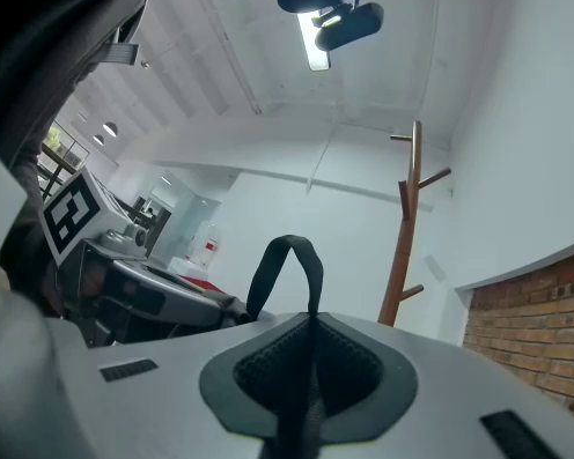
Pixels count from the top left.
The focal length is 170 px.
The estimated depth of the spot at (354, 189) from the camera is 1.60 m.
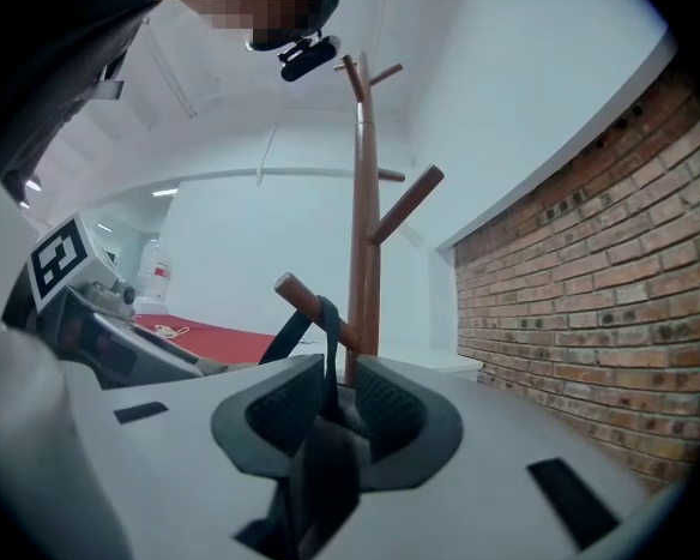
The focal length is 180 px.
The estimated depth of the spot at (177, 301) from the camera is 1.17 m.
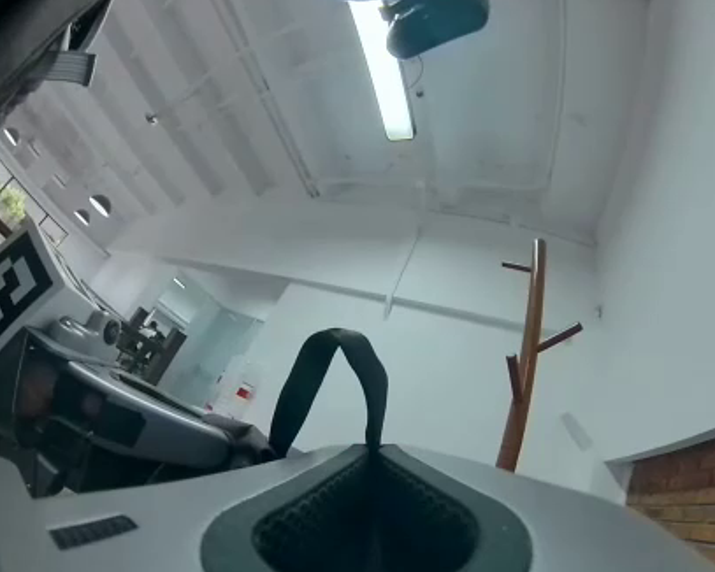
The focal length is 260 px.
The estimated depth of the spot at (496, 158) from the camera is 1.82 m.
